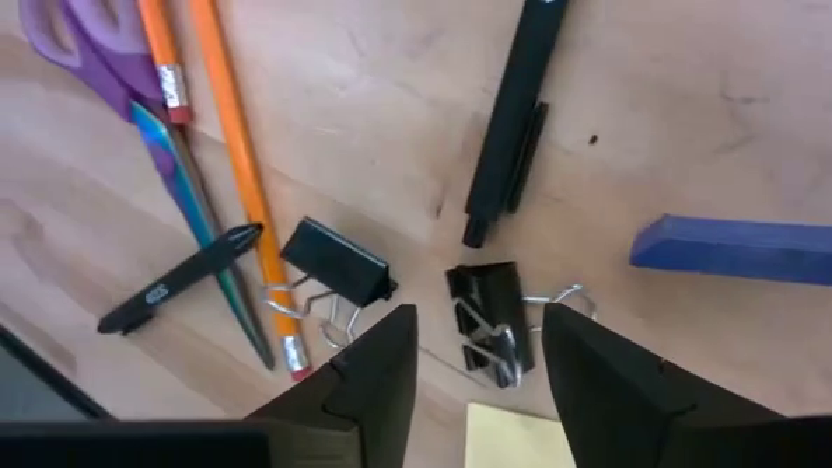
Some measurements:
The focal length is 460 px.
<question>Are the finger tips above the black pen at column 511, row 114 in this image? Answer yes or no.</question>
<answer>No.</answer>
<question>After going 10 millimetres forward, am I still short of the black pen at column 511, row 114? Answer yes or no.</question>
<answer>Yes.</answer>
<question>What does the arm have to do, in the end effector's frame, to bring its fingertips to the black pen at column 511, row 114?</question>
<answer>0.2 inches to the right, 1.9 inches up, 0.8 inches forward.</answer>
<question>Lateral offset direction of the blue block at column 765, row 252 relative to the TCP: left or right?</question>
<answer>Right.</answer>
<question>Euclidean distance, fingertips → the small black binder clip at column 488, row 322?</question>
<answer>0.6 inches.</answer>
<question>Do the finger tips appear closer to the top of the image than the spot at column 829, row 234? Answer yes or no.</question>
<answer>No.</answer>
